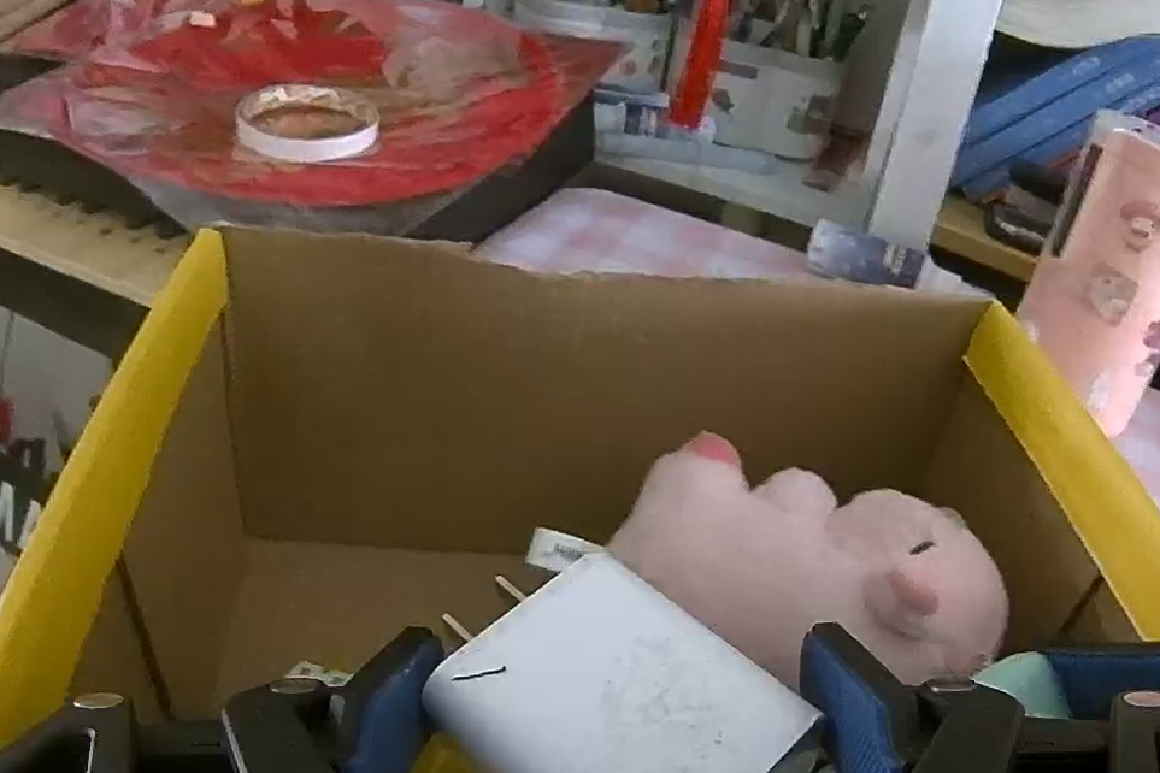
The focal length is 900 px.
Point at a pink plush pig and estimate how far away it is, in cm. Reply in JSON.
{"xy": [838, 560], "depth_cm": 21.8}
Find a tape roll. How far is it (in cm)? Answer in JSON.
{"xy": [308, 121], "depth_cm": 45.5}
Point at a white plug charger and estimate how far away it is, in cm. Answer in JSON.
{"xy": [625, 718], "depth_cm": 12.6}
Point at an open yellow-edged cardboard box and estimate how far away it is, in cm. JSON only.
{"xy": [504, 365], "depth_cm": 25.5}
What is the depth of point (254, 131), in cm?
42.6
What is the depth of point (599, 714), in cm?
12.7
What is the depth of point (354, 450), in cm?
26.5
